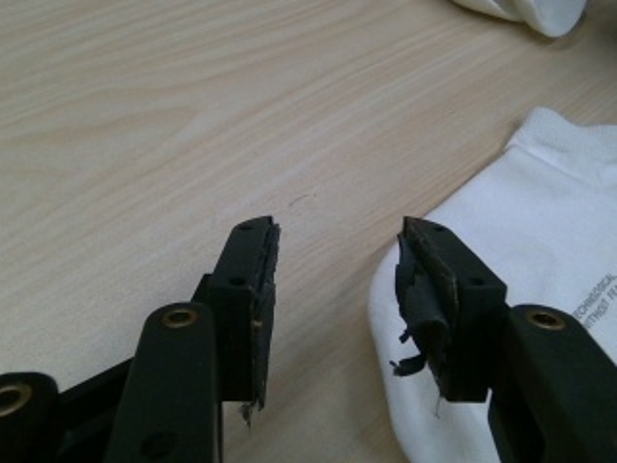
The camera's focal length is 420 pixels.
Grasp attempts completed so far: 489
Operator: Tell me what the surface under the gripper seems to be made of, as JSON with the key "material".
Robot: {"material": "wood or wood-effect laminate"}
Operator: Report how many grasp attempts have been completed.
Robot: 489 grasp attempts
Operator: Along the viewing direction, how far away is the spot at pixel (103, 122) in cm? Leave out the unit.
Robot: 16.1
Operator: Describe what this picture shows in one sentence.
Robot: A black two-fingered gripper with worn, tattered pads is open above a light wood-grain surface, with a white sock with grey lettering lying at the right and part of a white object at the top edge.
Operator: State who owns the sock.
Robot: Can't tell from the photo.
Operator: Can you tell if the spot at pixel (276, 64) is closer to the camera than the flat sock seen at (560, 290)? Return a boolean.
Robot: False
